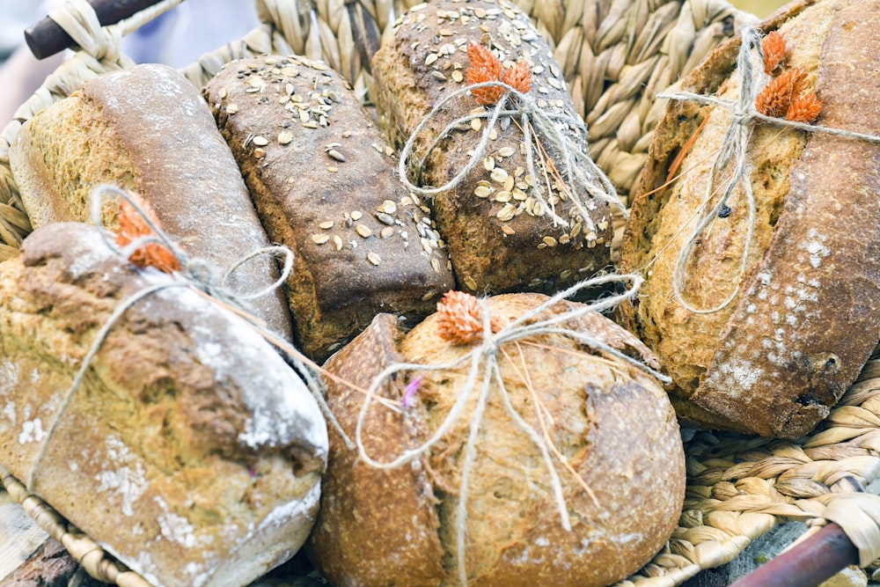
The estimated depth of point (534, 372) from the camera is 47 centimetres.
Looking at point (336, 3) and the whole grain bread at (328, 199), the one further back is point (336, 3).
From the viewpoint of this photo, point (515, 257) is 56 centimetres away.
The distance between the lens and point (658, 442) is 47 centimetres.
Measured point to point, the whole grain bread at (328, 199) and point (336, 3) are 21 centimetres apart.
